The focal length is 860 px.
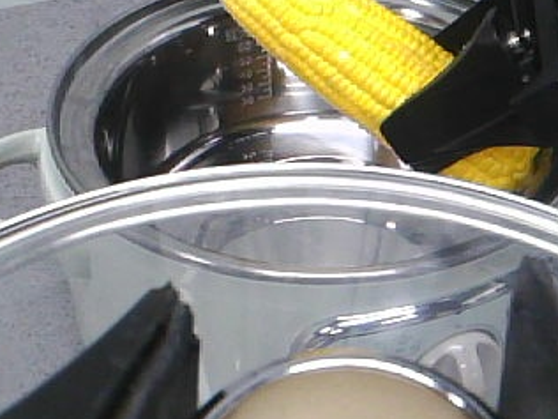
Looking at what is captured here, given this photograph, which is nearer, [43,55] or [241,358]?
[241,358]

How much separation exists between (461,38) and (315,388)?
0.939 feet

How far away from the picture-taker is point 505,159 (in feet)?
1.126

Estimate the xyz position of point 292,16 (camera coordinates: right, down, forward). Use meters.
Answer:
(0.005, -0.079, 0.352)

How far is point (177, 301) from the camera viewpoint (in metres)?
0.112

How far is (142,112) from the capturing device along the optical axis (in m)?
0.428

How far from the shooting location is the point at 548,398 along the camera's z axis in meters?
0.100

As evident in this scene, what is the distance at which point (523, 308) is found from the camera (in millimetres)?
115

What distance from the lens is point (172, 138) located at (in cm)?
45.5

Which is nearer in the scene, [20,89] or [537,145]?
[537,145]

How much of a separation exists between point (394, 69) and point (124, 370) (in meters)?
0.269

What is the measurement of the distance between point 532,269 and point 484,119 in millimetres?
209

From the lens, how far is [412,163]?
0.348 m

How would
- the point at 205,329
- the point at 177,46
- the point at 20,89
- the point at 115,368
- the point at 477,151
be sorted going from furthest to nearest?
1. the point at 20,89
2. the point at 177,46
3. the point at 477,151
4. the point at 205,329
5. the point at 115,368

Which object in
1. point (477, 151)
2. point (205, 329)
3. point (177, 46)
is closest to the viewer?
point (205, 329)

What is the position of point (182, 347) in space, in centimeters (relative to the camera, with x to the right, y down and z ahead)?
(-1.2, 1.7, 10.8)

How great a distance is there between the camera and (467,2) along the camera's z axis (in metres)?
0.447

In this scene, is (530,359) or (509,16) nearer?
(530,359)

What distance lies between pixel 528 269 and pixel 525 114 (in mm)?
198

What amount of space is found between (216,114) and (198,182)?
0.283m

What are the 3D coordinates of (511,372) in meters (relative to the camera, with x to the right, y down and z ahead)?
(0.031, 0.022, 0.116)

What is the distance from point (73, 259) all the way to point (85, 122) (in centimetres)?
19.3

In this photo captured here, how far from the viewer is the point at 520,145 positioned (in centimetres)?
32.6
